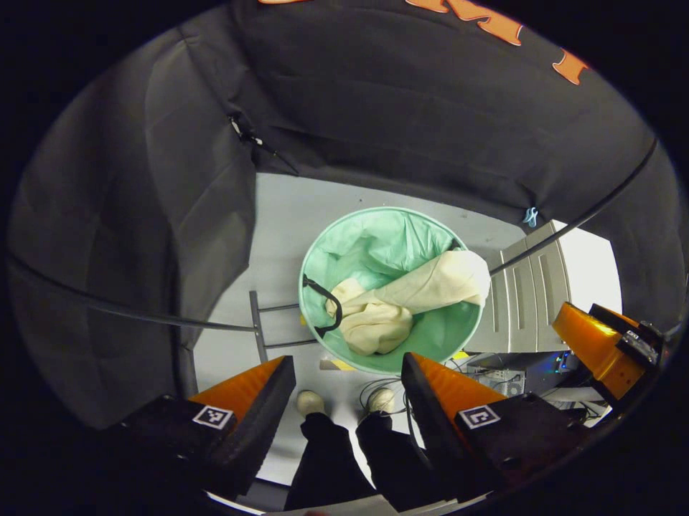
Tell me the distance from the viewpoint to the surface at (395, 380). Estimated at 30.3in.
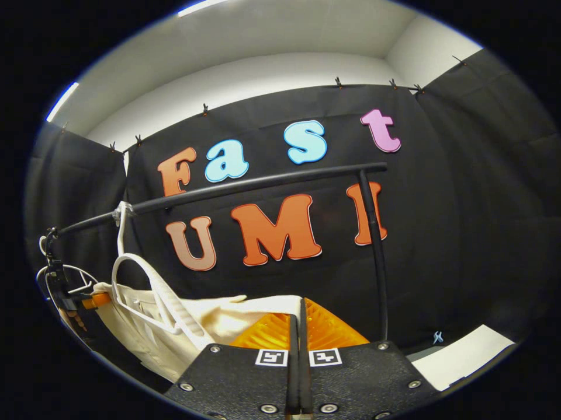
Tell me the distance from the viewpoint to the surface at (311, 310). Estimated at 4.3in.
